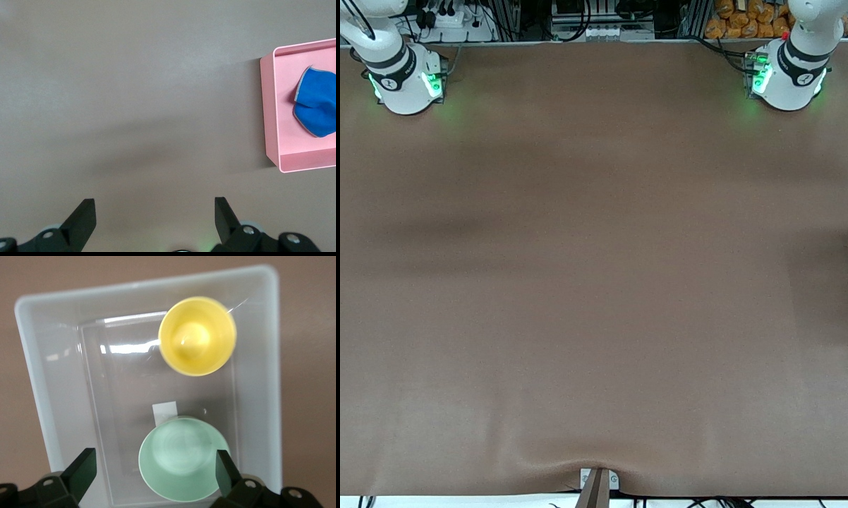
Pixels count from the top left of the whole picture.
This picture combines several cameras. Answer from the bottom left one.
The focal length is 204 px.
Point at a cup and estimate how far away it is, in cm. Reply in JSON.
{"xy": [197, 336], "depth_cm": 28.5}
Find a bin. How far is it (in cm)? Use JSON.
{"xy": [36, 387], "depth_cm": 20.2}
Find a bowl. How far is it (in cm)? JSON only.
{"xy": [184, 458], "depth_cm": 31.4}
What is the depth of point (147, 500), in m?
0.331
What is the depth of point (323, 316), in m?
0.278
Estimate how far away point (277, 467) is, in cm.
21.0
